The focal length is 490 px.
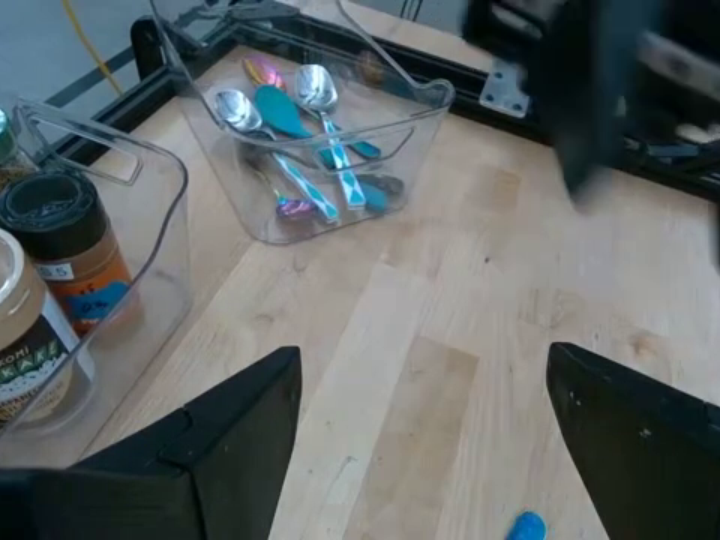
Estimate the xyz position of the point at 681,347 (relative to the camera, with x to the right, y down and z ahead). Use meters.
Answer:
(0.247, 0.059, 0.362)

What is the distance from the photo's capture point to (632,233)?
0.436 metres

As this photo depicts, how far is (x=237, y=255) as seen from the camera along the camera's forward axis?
1.210 feet

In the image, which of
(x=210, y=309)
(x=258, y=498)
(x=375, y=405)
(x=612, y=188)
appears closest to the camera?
(x=258, y=498)

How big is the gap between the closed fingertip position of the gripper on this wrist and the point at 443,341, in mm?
240

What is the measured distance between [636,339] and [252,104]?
15.74 inches

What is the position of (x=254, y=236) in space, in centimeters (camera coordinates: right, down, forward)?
(-8.2, -2.6, 38.1)

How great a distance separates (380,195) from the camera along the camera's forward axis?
0.390m

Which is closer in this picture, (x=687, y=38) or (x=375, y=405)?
(x=687, y=38)

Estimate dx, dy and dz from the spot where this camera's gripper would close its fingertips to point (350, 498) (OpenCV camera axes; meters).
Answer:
(-0.019, 0.108, 0.162)

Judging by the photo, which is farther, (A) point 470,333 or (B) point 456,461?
(A) point 470,333

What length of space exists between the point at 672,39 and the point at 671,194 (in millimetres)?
367

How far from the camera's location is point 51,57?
1.889m

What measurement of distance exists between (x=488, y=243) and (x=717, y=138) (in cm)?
29.0

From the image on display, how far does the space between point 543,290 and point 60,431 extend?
0.339 meters

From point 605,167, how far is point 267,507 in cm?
12.1

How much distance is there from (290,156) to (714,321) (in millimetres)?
358

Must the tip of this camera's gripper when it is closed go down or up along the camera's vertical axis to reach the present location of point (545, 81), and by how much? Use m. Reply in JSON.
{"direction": "up", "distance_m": 0.091}

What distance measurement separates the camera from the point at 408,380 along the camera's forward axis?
320 millimetres

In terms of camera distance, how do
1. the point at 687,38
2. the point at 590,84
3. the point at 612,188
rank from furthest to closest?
1. the point at 612,188
2. the point at 687,38
3. the point at 590,84

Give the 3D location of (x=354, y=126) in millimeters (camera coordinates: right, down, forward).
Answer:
(-5, -142, 484)

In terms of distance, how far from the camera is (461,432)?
0.989 feet

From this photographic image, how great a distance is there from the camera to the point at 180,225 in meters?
0.266

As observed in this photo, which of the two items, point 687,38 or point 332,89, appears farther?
point 332,89

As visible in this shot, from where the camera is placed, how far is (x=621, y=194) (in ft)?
1.535

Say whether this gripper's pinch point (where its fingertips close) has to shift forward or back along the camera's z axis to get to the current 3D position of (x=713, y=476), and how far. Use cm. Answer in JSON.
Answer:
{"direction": "back", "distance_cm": 5.0}

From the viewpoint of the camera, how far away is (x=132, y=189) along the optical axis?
310 mm
